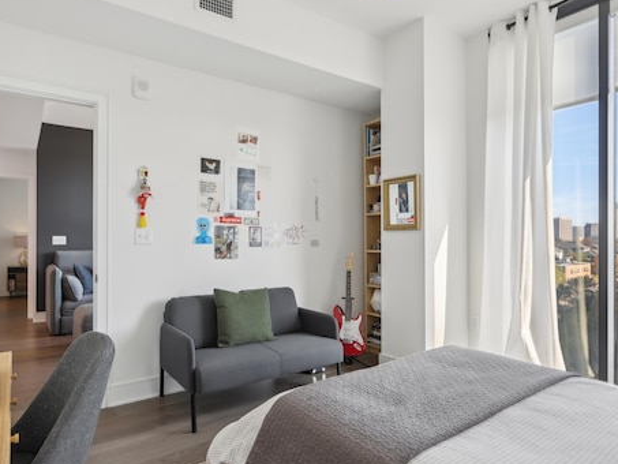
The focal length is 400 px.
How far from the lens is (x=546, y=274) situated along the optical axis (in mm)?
3044

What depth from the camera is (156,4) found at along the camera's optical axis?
97.1 inches

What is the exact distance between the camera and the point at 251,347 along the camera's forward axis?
2904mm

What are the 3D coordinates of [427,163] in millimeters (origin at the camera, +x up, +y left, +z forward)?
(571, -978, 3380)

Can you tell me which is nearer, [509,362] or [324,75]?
[509,362]

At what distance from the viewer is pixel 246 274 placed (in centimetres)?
351

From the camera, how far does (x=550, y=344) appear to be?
9.82ft

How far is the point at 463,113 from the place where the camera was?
3.70 metres

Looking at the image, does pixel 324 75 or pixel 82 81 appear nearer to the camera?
pixel 82 81

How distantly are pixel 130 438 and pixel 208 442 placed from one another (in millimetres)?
479

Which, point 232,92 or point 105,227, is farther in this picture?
point 232,92

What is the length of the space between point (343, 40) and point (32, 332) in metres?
4.97

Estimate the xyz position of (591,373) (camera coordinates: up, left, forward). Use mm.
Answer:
(-1019, -2030, 2962)

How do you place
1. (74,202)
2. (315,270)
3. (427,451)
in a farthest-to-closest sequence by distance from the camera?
(74,202)
(315,270)
(427,451)

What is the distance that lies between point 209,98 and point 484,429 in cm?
298

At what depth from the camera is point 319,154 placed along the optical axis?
4.03m

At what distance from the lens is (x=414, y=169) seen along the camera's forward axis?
344cm

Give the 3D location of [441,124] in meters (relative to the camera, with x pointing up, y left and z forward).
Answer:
(0.92, -1.13, 3.50)

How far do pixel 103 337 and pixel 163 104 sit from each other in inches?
89.9

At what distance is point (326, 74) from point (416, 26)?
34.1 inches

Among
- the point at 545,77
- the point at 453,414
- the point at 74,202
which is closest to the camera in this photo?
the point at 453,414

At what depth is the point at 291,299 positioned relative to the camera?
11.5 ft

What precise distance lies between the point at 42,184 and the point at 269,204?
3.74 meters
